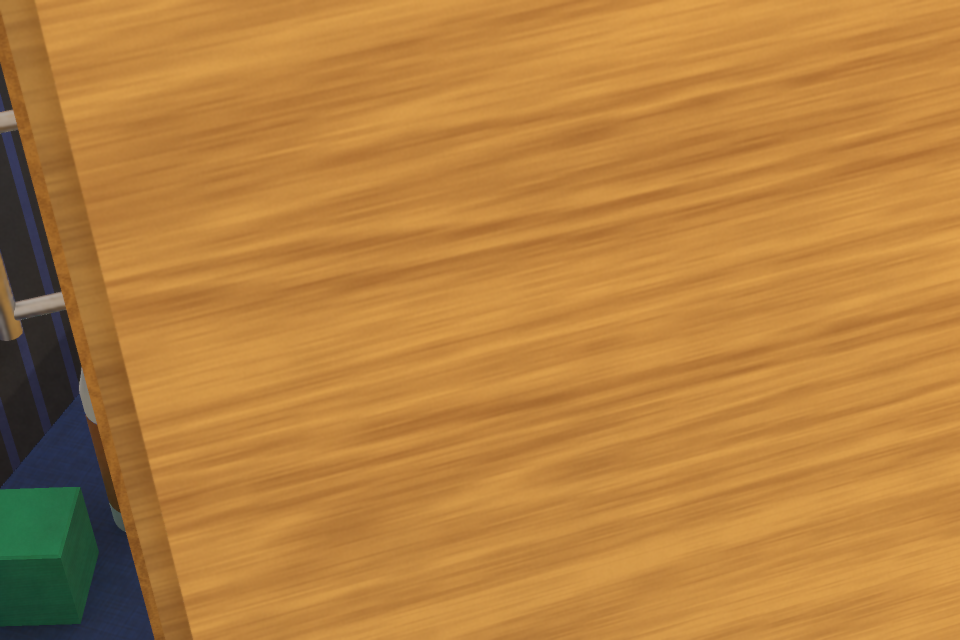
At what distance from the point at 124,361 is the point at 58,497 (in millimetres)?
632

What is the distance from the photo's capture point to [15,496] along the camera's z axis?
968 mm

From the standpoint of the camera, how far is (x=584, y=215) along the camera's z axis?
0.370 metres

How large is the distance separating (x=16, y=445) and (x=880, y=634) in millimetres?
843

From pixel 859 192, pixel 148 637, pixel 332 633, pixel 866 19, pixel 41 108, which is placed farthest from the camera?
pixel 148 637

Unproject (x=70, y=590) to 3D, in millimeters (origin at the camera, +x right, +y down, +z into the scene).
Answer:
(-211, 139, 946)

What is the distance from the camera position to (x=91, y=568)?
0.987 meters

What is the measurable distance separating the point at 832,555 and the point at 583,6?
0.178m

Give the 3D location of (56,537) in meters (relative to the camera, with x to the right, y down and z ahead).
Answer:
(-0.217, 0.111, 0.941)

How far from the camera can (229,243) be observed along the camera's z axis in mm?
348

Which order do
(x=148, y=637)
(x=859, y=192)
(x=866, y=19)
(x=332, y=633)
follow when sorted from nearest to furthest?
(x=866, y=19)
(x=859, y=192)
(x=332, y=633)
(x=148, y=637)

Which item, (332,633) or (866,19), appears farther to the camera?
(332,633)

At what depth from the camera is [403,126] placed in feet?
1.131

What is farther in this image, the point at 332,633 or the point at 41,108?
the point at 332,633

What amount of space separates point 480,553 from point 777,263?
0.094 m

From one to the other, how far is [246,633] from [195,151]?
0.126m

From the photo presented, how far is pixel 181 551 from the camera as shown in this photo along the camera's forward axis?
1.282ft

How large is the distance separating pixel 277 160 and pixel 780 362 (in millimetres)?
132

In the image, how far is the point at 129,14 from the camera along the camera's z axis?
1.032 ft

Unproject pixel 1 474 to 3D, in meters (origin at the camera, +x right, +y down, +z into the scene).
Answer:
(-0.314, 0.101, 1.208)

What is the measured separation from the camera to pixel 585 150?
361 millimetres

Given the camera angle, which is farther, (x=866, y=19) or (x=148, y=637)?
(x=148, y=637)

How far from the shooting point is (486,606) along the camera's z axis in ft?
1.410
